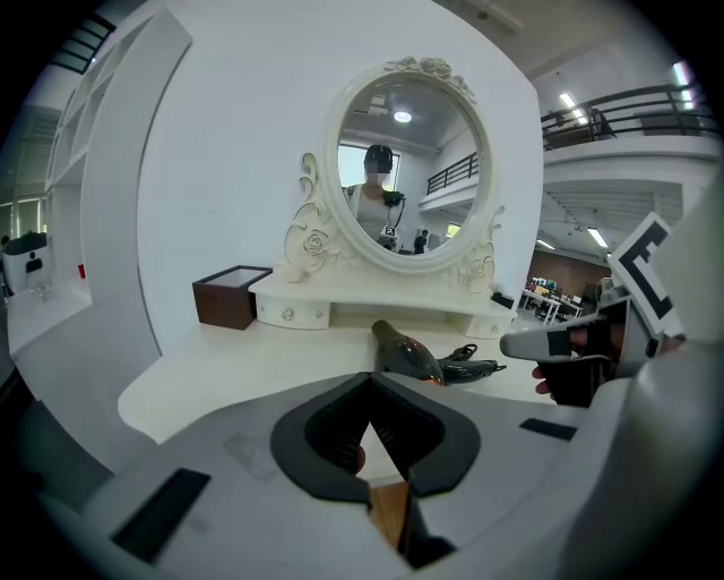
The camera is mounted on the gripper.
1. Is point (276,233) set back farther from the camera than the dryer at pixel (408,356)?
Yes.
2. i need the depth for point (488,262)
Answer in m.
Approx. 0.493 m.
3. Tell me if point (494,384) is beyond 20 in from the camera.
No.
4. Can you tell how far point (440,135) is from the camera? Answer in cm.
Approx. 39.3 cm.
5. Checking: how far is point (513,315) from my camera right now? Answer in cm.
Approx. 43.0 cm.
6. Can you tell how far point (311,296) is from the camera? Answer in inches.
Approx. 13.7 in.
